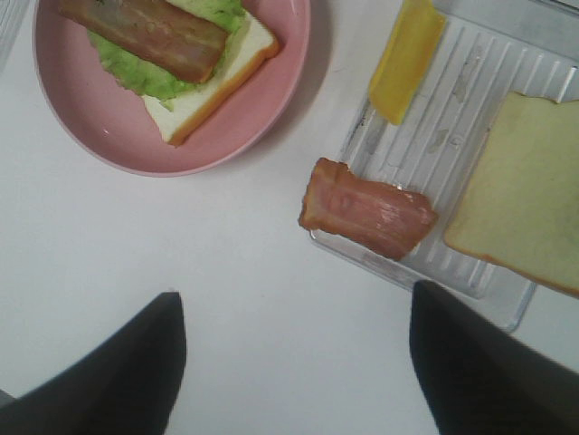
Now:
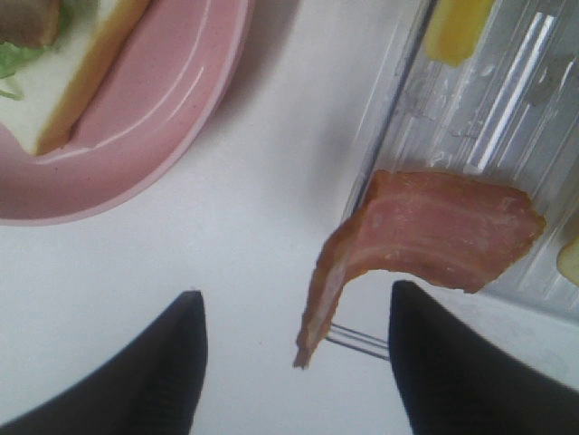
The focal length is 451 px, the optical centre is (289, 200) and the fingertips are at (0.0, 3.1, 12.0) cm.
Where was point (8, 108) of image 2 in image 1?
[164, 115]
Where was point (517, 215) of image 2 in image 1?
[421, 209]
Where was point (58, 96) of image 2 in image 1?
[191, 113]
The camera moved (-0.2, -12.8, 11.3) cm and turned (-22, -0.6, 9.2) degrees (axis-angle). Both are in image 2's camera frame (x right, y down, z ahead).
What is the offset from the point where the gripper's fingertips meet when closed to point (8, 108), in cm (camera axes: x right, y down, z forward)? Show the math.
In image 1: (164, 115)
Lens distortion: small
With the camera's turn undone = (164, 115) rotated by (22, 0.6, -9.2) degrees = (121, -61)
Disparity in y = -61 − 108 = -169 px
Pixels from centre = -61 − 200 = -261 px
Depth = (focal length × move down − pixels from centre × move ahead) / disparity = (451 × (-12.8) − (-261) × 11.3) / (-169) = (-5772.8 − (-2949.3)) / (-169) = -2823.5 / (-169) = 16.7 cm
Right of the camera = (x − centre x) × depth / focal length = (8 − 289) × 16.7 / 451 = -10.4 cm
Down from the camera = (y − centre y) × depth / focal length = (108 − 200) × 16.7 / 451 = -3.4 cm
From the fingertips = (right, down, depth) − fingertips = (-10.4, -3.4, 16.7) − (0.0, 3.1, 12.0) = (-10.4, -6.5, 4.7) cm
Would closing now pinch that exact spot? no
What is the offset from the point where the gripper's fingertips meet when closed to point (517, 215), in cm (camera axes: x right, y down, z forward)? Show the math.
In image 1: (421, 209)
Lens distortion: small
With the camera's turn undone = (421, 209) rotated by (22, 0.6, -9.2) degrees = (422, 4)
Disparity in y = 4 − 215 = -211 px
Pixels from centre = 4 − 200 = -196 px
Depth = (focal length × move down − pixels from centre × move ahead) / disparity = (451 × (-12.8) − (-196) × 11.3) / (-211) = (-5772.8 − (-2214.8)) / (-211) = -3558 / (-211) = 16.9 cm
Right of the camera ≈ 8.4 cm
Down from the camera ≈ 0.5 cm
From the fingertips = (right, down, depth) − fingertips = (8.4, 0.5, 16.9) − (0.0, 3.1, 12.0) = (8.4, -2.6, 4.9) cm
Would closing now pinch that exact spot? no
